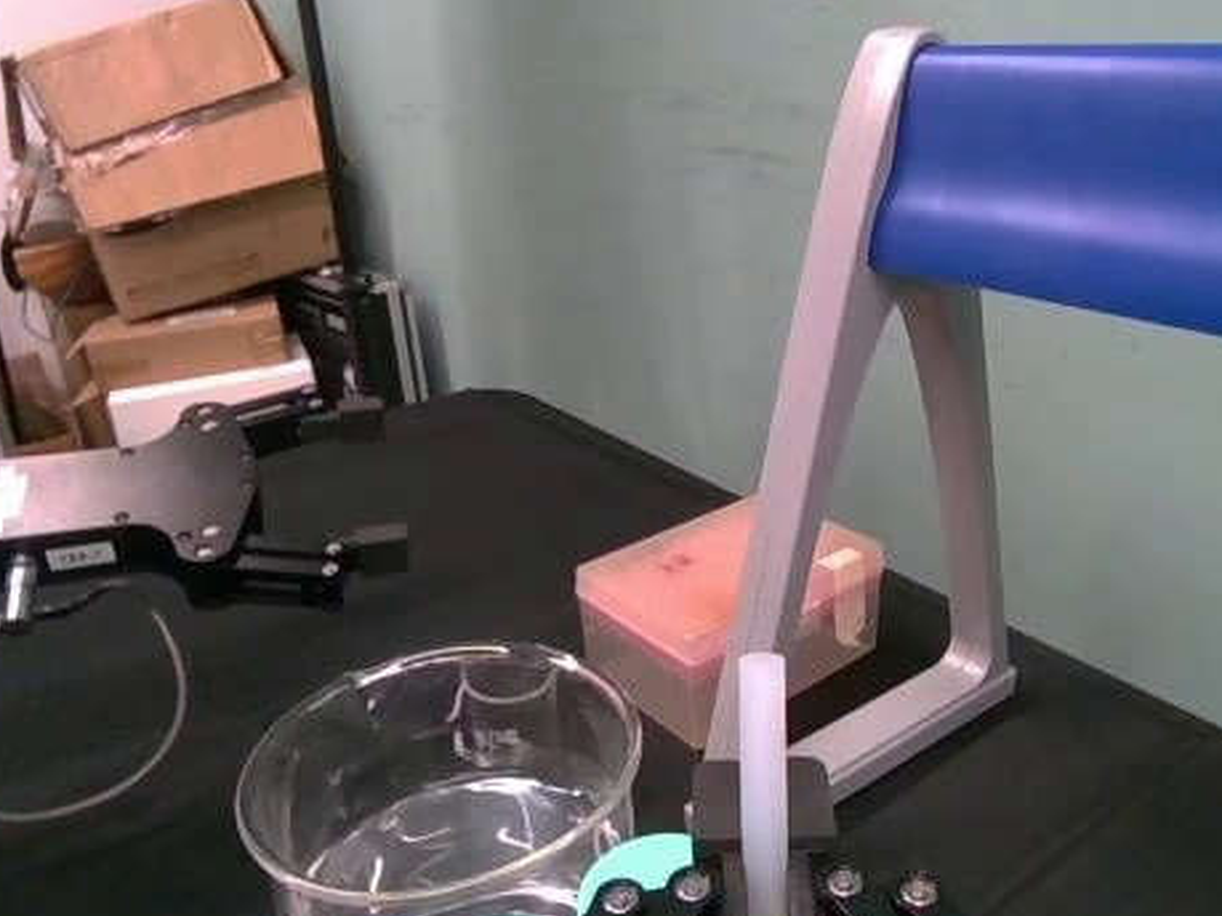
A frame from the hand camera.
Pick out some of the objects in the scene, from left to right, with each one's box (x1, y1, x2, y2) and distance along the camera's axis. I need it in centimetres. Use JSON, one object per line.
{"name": "cardboard box", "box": [72, 296, 285, 391], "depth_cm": 160.6}
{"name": "pink plastic box", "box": [575, 501, 884, 748], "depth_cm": 43.4}

